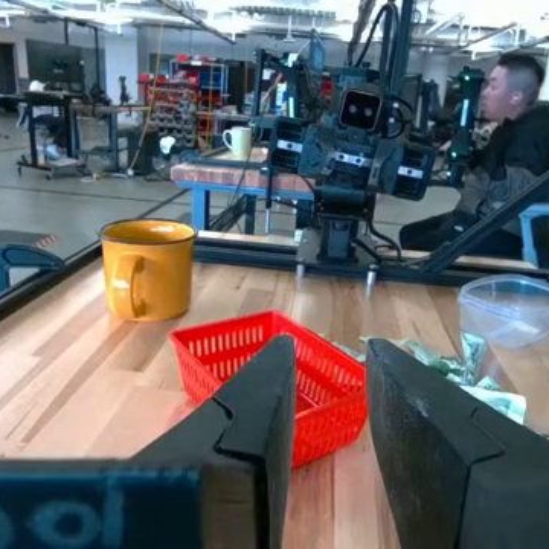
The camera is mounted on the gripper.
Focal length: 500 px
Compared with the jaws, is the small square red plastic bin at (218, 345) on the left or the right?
left
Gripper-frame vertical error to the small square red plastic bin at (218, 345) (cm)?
down: 15.2
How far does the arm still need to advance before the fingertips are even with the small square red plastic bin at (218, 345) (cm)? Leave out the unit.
30.1
